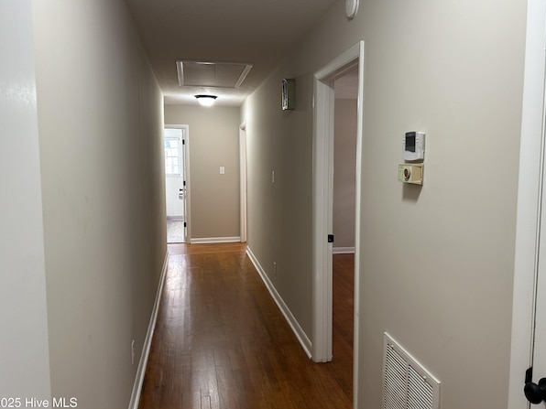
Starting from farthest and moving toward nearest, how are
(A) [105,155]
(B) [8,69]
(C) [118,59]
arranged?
1. (C) [118,59]
2. (A) [105,155]
3. (B) [8,69]

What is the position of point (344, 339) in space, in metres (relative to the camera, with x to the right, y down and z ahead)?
(0.60, 1.13, 3.35)

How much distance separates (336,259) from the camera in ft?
20.4

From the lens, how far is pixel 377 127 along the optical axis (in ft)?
6.30

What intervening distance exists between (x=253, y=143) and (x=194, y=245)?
7.99 feet

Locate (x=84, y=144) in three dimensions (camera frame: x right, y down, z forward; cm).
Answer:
(-67, -21, 143)

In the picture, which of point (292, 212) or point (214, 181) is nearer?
point (292, 212)

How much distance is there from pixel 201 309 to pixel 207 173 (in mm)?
3535

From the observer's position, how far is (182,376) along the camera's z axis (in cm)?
278

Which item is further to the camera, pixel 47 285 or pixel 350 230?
pixel 350 230

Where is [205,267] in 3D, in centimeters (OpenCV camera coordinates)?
(-94, 88, 561)

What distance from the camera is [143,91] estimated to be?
3368 millimetres

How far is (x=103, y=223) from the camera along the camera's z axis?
1.70 m

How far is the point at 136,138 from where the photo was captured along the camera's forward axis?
2824mm

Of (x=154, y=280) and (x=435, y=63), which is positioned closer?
(x=435, y=63)

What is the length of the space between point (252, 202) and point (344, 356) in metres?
3.32

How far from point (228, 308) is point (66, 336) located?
2.97 metres

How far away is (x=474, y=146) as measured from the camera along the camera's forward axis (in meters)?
1.28

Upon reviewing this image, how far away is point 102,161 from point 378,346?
1.56 m

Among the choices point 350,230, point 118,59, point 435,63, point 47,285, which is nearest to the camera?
point 47,285

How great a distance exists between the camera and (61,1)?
47.1 inches

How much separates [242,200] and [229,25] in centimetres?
463

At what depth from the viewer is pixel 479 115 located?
49.1 inches
